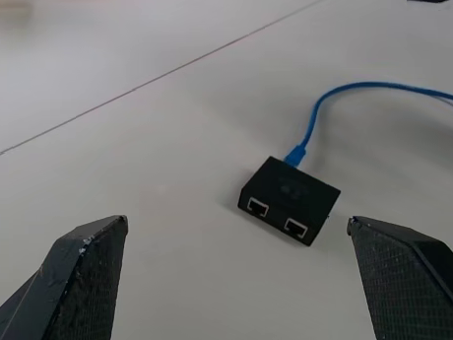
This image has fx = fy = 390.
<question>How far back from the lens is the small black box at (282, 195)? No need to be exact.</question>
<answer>24 cm.</answer>
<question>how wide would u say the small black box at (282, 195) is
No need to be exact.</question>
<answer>Probably around 5 cm.</answer>
